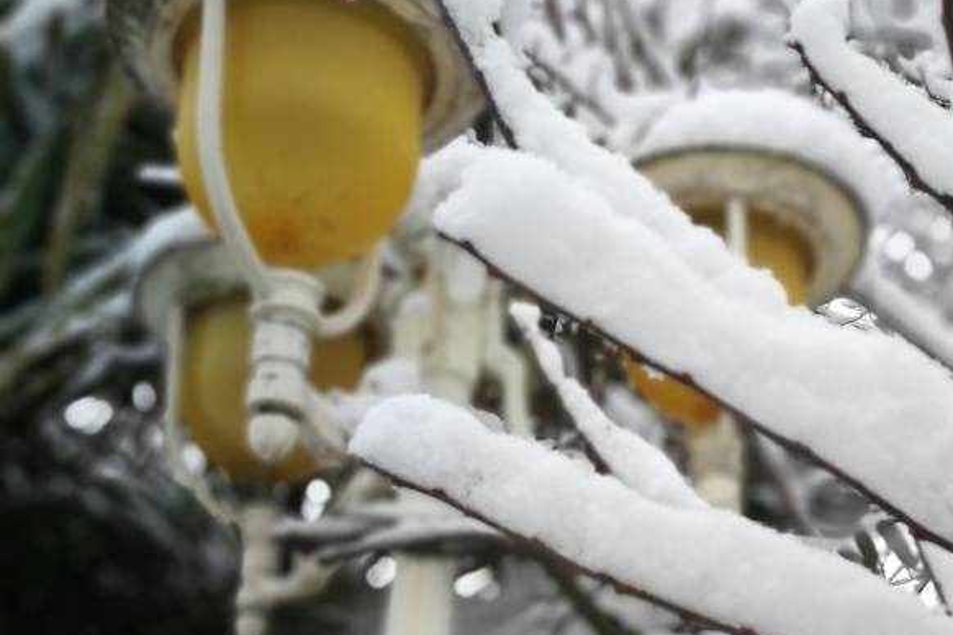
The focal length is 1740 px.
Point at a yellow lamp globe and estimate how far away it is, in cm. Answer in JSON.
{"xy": [307, 118], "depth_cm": 145.1}
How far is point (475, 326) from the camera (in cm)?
174.0
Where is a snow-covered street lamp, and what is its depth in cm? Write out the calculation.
Position in the image: (763, 223)
Endpoints: (706, 498), (780, 95)
Size in pixels = sqrt((780 - 706)**2 + (498 - 95)**2) = 410 px
Real size ~ 42.1 cm
Depth = focal length * real size / size in pixels = 1740 * 42.1 / 410 = 178.7 cm
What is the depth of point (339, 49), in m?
1.467
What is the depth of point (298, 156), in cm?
145.9
